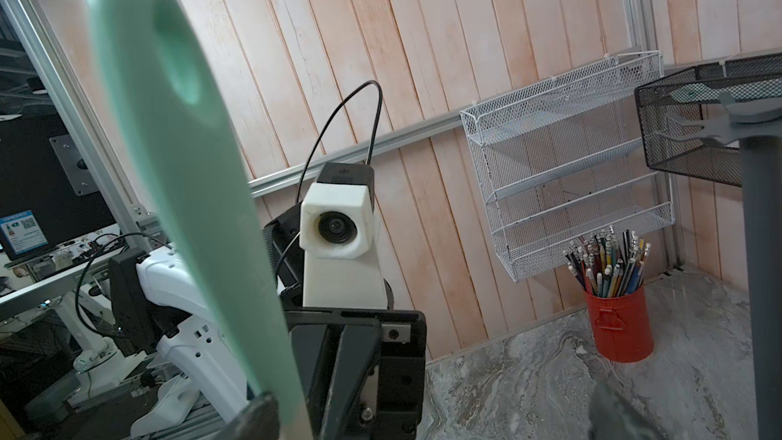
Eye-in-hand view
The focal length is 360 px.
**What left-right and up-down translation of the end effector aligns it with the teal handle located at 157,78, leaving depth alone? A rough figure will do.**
5 centimeters to the left / 8 centimeters up.

